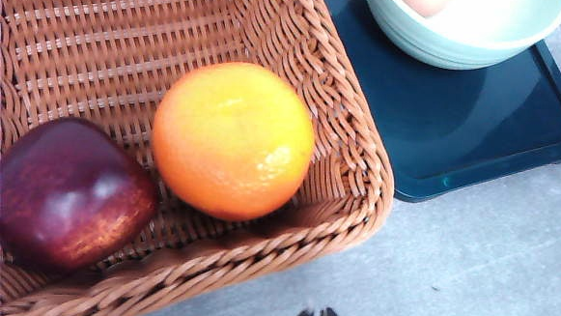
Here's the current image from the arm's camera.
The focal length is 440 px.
Question: Is the orange @ (233, 128) narrow enough to grasp if the fingers open to 5 centimeters? Answer yes or no.
Answer: No

Question: What should the robot do to move the egg @ (428, 0) to where the orange @ (233, 128) is? Give the distances along the camera's left/right, up/down and forward/back. Measure in cm. Positive means left and up and forward.
Answer: 11.5, -11.5, -12.2

Question: Camera-relative depth: does the egg move closer or farther to get to the dark red apple?
Answer: closer

Question: Holding the camera still, in which sideways direction must the dark red apple be moved to be centred in the image?
Answer: right

